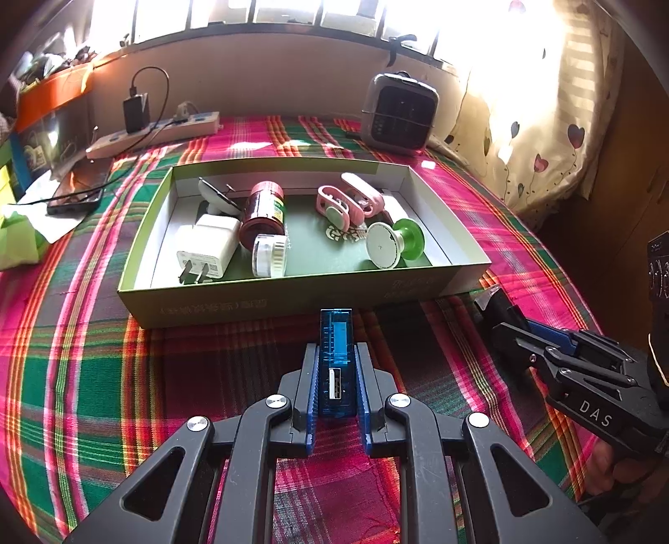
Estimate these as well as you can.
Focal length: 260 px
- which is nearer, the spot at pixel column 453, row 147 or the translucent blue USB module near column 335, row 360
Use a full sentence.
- Of the translucent blue USB module near column 335, row 360 and the spot at pixel column 453, row 147, the one nearer the lens is the translucent blue USB module near column 335, row 360.
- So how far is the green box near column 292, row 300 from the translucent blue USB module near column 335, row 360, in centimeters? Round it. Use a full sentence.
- The vector from the green box near column 292, row 300 to the translucent blue USB module near column 335, row 360 has a length of 4 centimeters.
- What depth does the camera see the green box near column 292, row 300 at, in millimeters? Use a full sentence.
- The distance between the lens and the green box near column 292, row 300 is 134 millimeters.
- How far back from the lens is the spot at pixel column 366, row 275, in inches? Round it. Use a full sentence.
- In camera coordinates, the spot at pixel column 366, row 275 has a depth of 5 inches.
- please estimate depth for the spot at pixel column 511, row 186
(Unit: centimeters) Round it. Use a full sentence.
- The depth of the spot at pixel column 511, row 186 is 47 centimeters.
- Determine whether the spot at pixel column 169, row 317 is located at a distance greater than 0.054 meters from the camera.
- yes
